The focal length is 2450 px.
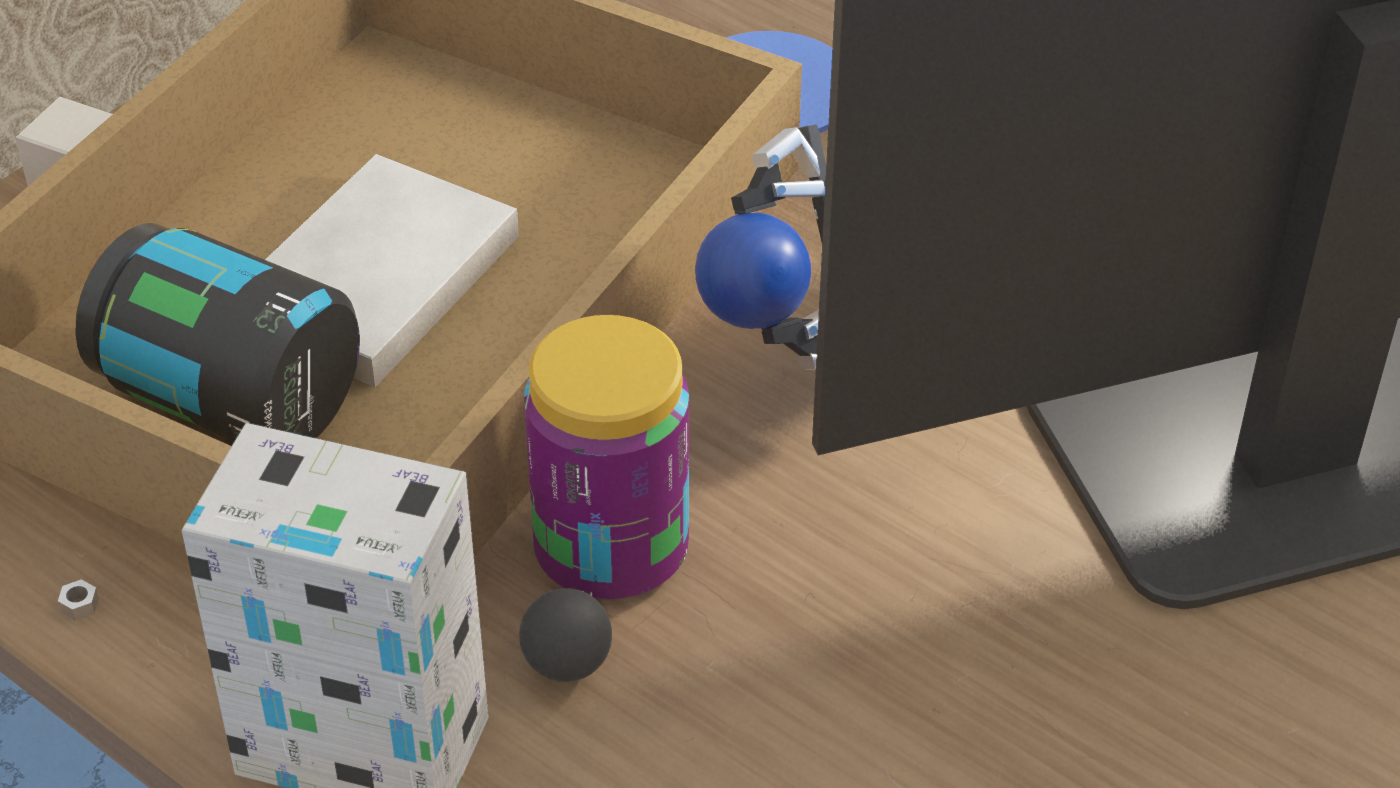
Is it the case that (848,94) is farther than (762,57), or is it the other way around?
(762,57)

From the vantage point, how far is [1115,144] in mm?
1049

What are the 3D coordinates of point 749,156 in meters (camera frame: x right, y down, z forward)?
(0.027, -0.128, 1.322)

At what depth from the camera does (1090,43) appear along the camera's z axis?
1.004 meters

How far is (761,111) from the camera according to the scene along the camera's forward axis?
1.314 metres

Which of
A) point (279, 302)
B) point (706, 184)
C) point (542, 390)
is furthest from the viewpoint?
point (706, 184)

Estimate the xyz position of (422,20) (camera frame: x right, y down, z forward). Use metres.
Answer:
(-0.165, -0.222, 1.458)

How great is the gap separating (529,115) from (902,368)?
403mm

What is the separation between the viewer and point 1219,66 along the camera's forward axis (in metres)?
1.036

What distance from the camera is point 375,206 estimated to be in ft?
4.376

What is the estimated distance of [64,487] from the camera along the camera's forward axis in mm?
1217

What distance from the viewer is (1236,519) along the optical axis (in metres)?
1.193

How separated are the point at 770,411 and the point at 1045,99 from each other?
0.295 meters

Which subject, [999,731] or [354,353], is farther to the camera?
[354,353]

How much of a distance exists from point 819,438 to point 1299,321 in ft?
0.748

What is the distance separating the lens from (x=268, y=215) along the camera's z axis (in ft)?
4.466

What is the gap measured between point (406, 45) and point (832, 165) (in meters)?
0.533
